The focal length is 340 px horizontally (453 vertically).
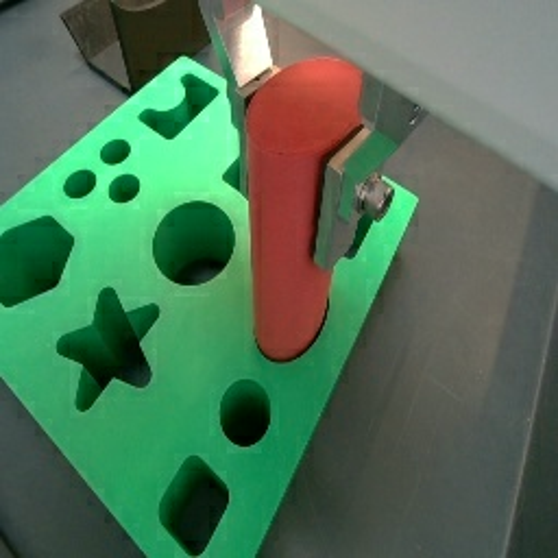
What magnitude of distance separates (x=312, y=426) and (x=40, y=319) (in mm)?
159

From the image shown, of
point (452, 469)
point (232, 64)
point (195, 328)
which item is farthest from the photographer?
point (452, 469)

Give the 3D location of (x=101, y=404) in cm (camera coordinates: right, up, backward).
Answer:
(-8.8, -4.8, -17.5)

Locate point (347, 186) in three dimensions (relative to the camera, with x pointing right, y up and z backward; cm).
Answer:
(2.4, 2.3, -10.8)

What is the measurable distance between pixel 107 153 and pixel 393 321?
0.240 metres

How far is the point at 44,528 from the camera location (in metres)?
0.191

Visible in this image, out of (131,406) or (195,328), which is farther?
(195,328)

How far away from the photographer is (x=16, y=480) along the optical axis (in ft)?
0.658

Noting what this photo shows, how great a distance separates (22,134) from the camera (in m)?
0.327

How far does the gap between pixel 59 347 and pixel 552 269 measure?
380mm

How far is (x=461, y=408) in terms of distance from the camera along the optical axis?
0.776ft

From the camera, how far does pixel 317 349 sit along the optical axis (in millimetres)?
195

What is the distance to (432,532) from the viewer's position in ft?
0.666

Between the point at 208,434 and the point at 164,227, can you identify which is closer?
the point at 208,434

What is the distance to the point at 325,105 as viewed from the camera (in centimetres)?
12.1

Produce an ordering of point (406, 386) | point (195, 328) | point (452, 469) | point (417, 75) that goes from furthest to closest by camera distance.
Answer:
point (406, 386) > point (452, 469) > point (195, 328) > point (417, 75)

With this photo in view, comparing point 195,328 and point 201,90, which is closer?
point 195,328

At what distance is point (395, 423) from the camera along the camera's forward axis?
0.753 feet

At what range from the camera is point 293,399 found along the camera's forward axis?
18.2cm

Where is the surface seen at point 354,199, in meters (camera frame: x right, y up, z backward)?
(0.026, 0.020, -0.110)

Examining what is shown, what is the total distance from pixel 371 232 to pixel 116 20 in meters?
0.274

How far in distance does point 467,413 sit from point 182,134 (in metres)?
0.260

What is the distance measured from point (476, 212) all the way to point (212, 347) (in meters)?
0.269
